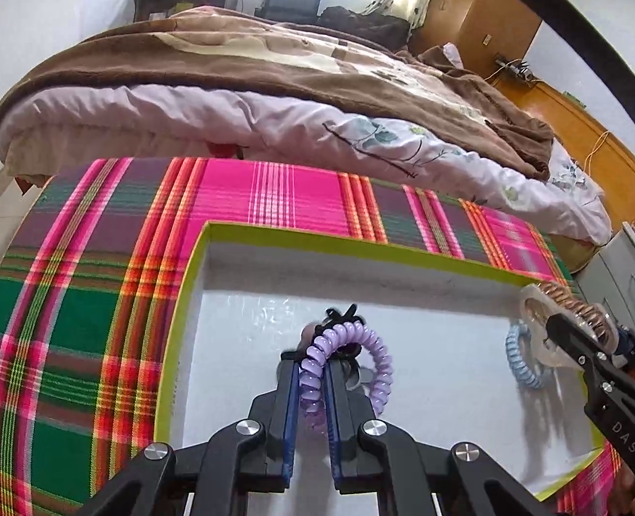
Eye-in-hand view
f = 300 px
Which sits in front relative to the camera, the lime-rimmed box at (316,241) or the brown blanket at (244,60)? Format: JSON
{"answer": "lime-rimmed box"}
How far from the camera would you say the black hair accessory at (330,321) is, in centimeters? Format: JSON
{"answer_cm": 13.1}
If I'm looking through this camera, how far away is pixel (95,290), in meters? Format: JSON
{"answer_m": 0.135}
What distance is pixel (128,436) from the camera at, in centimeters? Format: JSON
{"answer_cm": 9.6}
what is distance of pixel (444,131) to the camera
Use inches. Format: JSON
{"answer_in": 26.2}
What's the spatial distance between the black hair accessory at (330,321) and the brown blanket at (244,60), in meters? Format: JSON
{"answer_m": 0.704}
